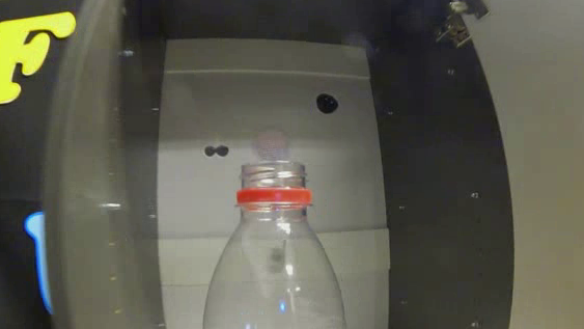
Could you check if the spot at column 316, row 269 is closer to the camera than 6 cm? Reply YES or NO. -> NO
